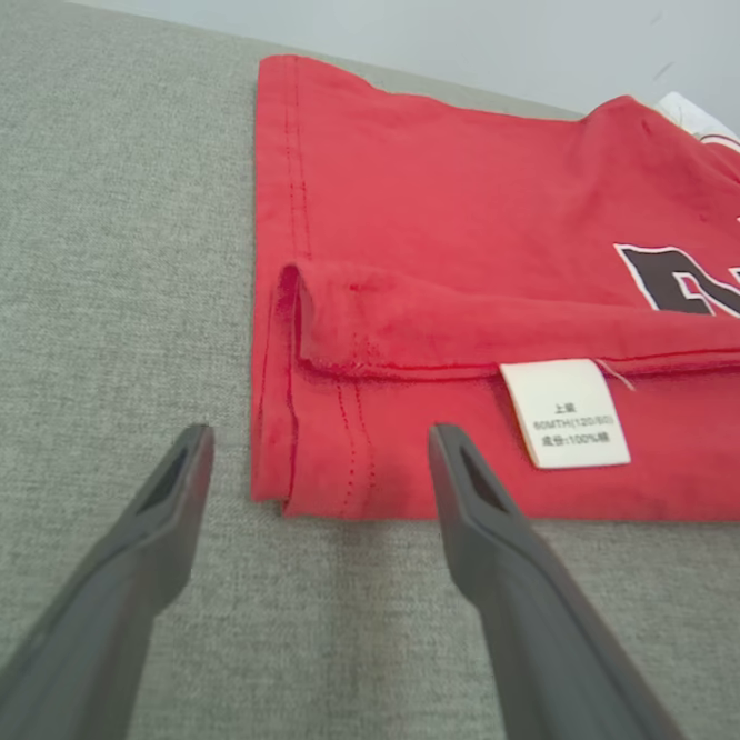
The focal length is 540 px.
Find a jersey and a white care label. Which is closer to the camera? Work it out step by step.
Jersey: at (486, 240), depth ~ 18.6 cm
White care label: at (569, 423), depth ~ 13.1 cm
Depths: 13.1 < 18.6
Answer: white care label
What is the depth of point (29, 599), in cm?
10.3
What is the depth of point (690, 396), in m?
0.15
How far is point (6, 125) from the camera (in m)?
0.18
